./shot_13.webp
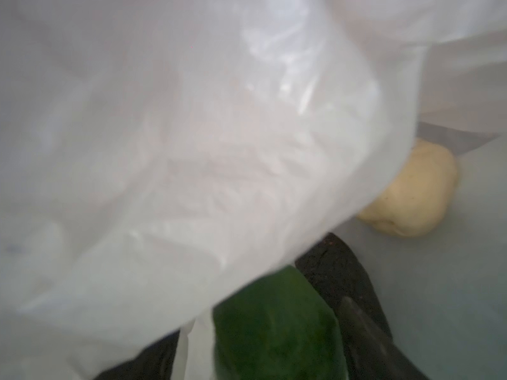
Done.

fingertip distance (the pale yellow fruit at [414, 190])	4.7 inches
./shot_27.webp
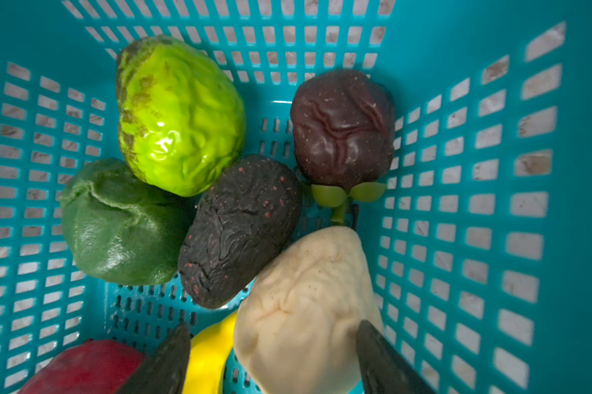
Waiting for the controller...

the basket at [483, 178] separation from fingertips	3.7 inches
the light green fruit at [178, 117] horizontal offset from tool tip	1.7 inches to the left
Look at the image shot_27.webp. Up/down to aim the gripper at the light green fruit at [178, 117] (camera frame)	up
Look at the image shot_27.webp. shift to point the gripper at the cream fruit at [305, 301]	0.6 inches to the right; 0.2 inches up
